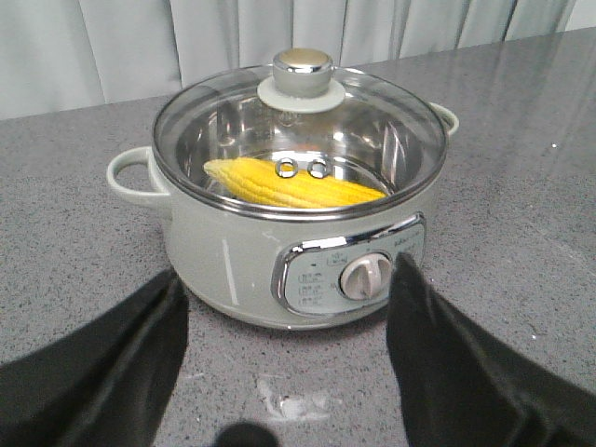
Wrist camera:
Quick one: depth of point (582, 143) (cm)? 62.8 centimetres
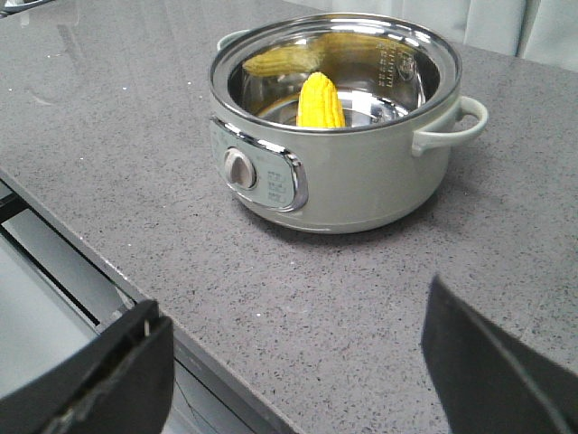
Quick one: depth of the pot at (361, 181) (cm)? 37.5 centimetres
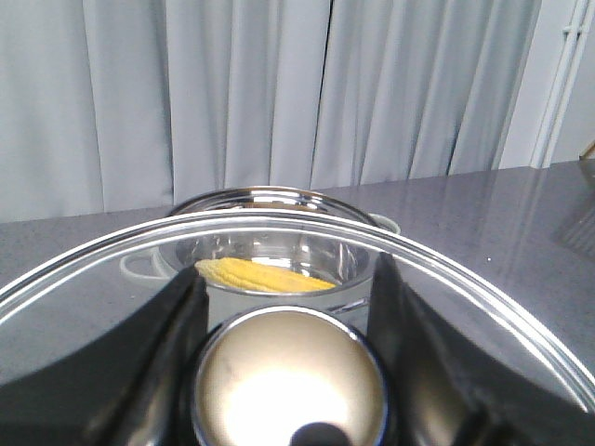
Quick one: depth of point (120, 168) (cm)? 76.1 centimetres
